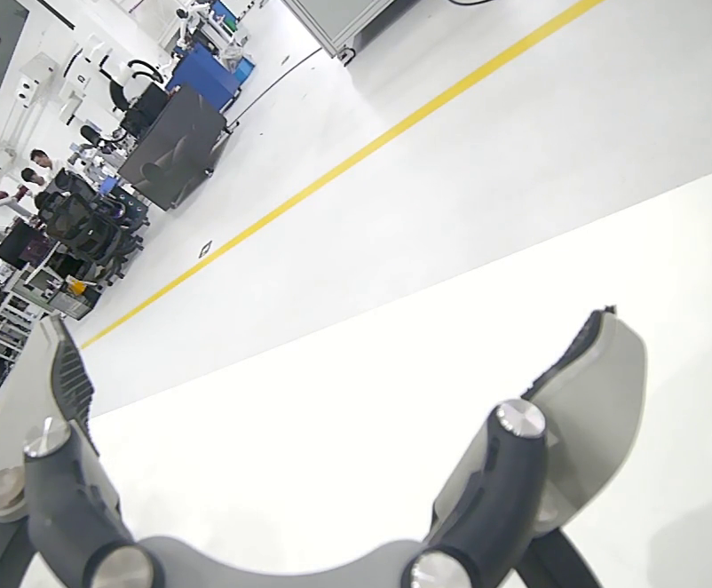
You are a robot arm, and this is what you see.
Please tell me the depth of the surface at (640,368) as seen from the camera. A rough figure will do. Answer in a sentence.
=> I'd say 0.08 metres.
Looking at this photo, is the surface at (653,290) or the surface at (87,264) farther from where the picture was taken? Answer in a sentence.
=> The more distant is the surface at (87,264).
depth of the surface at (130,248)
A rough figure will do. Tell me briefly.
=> Close to 3.00 metres.
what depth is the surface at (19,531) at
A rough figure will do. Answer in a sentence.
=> That's 0.07 metres.
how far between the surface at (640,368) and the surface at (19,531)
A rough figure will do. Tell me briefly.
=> Looks like 0.12 metres.
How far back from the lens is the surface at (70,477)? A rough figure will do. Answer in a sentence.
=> I'd estimate 0.06 metres.
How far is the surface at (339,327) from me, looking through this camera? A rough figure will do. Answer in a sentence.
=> The depth is 0.39 metres.
